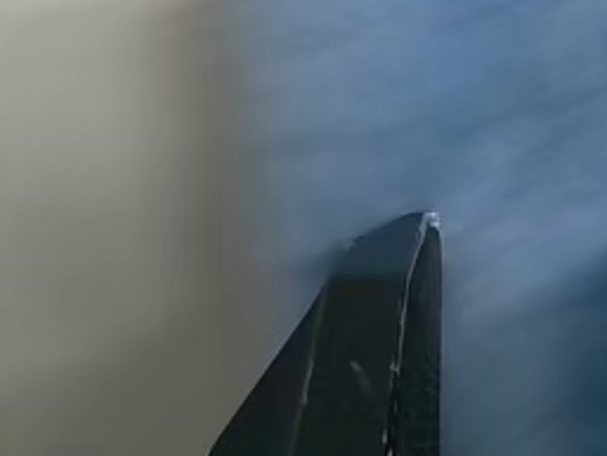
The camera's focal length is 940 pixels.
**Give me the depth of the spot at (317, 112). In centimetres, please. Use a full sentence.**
The spot at (317, 112) lies at roughly 9.9 centimetres from the camera.

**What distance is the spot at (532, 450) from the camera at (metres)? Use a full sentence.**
The spot at (532, 450) appears at a camera distance of 0.086 metres.

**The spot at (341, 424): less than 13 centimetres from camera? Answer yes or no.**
Yes.

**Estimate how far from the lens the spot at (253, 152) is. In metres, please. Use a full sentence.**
The camera sees the spot at (253, 152) at a depth of 0.101 metres.

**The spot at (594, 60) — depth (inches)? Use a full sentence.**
The spot at (594, 60) lies at roughly 4.1 inches from the camera.

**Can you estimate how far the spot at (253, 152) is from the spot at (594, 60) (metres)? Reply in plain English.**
Straight-line distance, the spot at (594, 60) to the spot at (253, 152): 0.040 metres.

